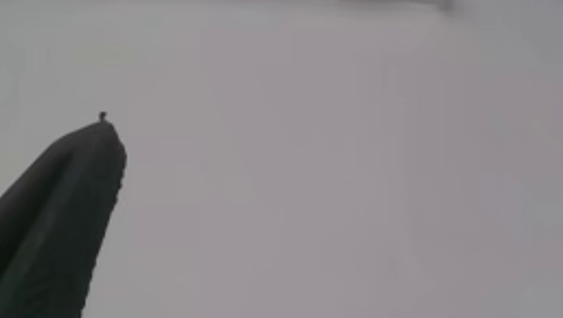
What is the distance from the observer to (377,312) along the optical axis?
0.278 metres

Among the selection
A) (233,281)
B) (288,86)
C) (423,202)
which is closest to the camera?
(233,281)

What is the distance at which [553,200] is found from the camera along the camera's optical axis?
32.6 centimetres

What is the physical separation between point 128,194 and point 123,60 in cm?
11.8

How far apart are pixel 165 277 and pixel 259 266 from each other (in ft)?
0.127

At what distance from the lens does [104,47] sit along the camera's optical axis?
43.4 centimetres

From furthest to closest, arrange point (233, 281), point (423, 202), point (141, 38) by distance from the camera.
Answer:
point (141, 38) > point (423, 202) > point (233, 281)

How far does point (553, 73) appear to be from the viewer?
411 mm

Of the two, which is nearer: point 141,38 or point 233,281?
point 233,281

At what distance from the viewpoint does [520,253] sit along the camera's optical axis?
11.85 inches

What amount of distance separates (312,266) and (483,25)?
237mm

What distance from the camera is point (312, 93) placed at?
397 mm

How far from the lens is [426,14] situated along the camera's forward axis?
18.37 inches

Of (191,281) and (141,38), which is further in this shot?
(141,38)

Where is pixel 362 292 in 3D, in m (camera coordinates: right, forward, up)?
(0.033, 0.285, -0.054)

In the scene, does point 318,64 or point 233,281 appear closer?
point 233,281

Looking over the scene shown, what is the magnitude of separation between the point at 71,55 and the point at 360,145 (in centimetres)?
18.2

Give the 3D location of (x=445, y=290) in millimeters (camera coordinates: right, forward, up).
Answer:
(68, 285, -54)

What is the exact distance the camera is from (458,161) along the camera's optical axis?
35.0 centimetres

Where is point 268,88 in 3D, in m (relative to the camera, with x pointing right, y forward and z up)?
(-0.006, 0.399, 0.039)

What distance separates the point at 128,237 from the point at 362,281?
4.05 inches

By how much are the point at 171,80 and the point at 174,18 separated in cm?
6.9

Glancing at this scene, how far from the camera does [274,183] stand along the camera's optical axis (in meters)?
0.338
